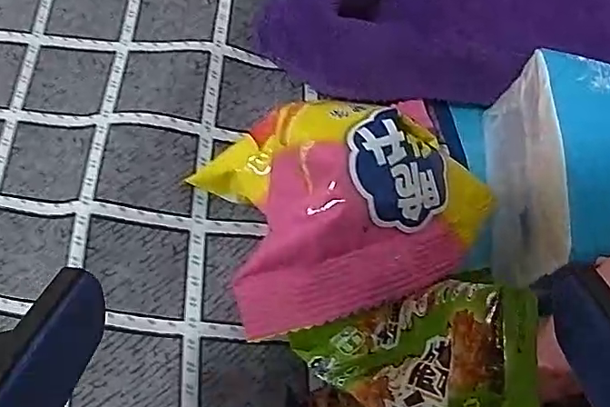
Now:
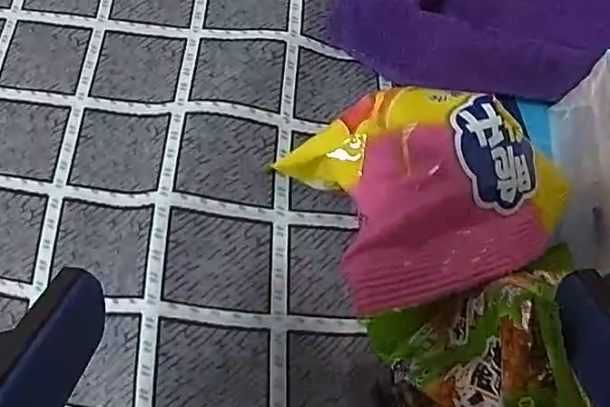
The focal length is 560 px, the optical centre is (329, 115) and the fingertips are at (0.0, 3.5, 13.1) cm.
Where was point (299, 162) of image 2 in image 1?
[213, 174]
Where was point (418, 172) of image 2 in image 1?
[318, 189]
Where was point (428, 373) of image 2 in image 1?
[351, 374]
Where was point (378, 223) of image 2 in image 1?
[274, 242]
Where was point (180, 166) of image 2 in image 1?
[101, 176]
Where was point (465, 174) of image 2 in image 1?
[360, 194]
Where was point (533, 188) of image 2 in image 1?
[442, 203]
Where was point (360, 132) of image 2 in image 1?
[267, 147]
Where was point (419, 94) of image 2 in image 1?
[323, 108]
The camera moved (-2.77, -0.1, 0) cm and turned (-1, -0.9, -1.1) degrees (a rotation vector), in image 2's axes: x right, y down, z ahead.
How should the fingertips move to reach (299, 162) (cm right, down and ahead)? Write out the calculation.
Match in image 1: (213, 174)
Lens distortion: small
With the camera's turn undone = (213, 174) rotated by (1, 0.9, 1.1) degrees = (221, 162)
Disparity in x = 221 - 299 = -78 px
Pixels from centre = 221 - 329 = -108 px
Depth = (focal length * move right - pixels from centre * move ahead) / disparity = (560 * (-2.77) - (-108) * 0) / (-78) = (-1551.2 - 0) / (-78) = -1551.2 / (-78) = 19.9 cm
Right of the camera = (x - centre x) * depth / focal length = (299 - 329) * 19.9 / 560 = -1.1 cm
Down from the camera = (y - centre y) * depth / focal length = (162 - 115) * 19.9 / 560 = 1.7 cm
From the fingertips = (right, down, depth) - fingertips = (-1.1, 1.7, 19.9) - (0.0, 3.5, 13.1) = (-1.1, -1.8, 6.8) cm
Between the fingers? no
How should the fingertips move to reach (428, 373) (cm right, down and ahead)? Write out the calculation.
Match in image 1: (351, 374)
Lens distortion: too large to triangulate
Depth by eye: about 13.7 cm
Right of the camera: about 2.7 cm
Down from the camera: about 6.9 cm
From the fingertips = (right, down, depth) - fingertips = (2.7, 6.9, 13.7) - (0.0, 3.5, 13.1) = (2.7, 3.4, 0.6) cm
Between the fingers? no
